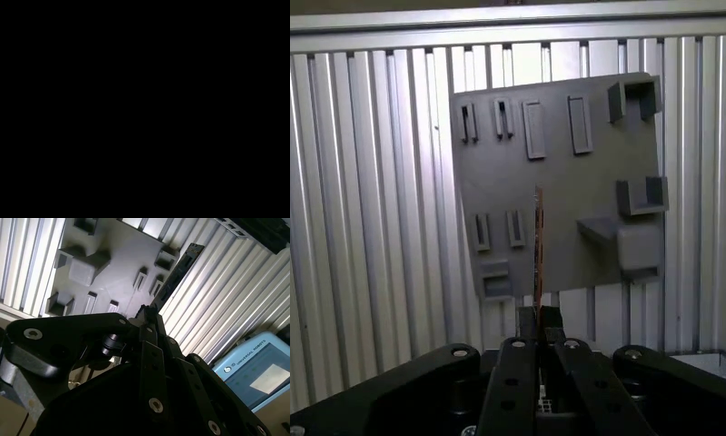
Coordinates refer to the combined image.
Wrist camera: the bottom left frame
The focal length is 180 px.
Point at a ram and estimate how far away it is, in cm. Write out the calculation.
Position in the image: (178, 269)
Edges: (156, 304), (198, 244)
Size in the image = √((198 − 156)² + (304 − 244)²) = 73 px
Actual size ≈ 5.8 cm
Depth = focal length × actual size / size in the image = 180 × 5.8 / 73 = 14.3 cm
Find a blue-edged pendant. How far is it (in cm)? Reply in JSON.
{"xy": [254, 372], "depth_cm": 42.8}
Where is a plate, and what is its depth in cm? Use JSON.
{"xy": [117, 259], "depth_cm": 33.3}
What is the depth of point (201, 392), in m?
0.079
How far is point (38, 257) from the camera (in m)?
0.336
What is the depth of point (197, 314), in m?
0.395
